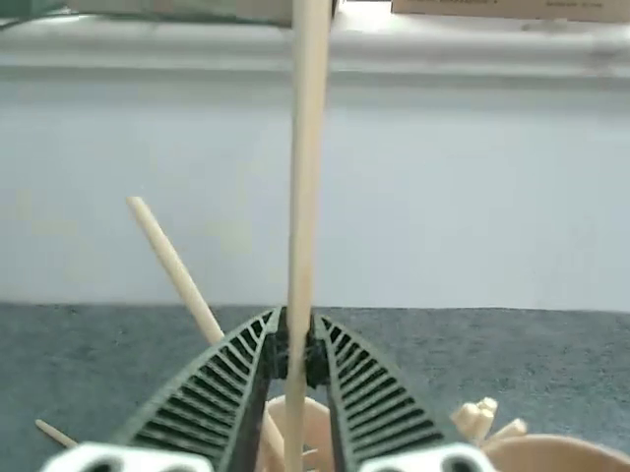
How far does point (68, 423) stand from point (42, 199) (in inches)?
7.94

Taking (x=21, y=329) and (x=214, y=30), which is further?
(x=21, y=329)

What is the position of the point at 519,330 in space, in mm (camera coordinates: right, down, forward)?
(213, 101, 460)

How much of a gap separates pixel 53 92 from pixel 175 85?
98mm

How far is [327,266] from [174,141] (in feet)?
0.622

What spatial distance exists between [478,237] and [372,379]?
0.380 m

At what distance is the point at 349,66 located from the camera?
335 mm

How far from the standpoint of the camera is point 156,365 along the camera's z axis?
1.371 feet

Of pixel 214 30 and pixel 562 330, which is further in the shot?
pixel 562 330

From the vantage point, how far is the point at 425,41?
32.5 centimetres

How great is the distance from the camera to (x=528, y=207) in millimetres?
427

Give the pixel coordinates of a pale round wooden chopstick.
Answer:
[302, 148]

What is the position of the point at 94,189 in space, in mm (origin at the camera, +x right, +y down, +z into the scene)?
(-200, -39, 417)

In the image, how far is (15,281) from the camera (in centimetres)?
48.3

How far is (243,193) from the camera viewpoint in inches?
16.42

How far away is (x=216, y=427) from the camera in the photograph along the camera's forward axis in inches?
3.28

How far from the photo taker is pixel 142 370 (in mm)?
413
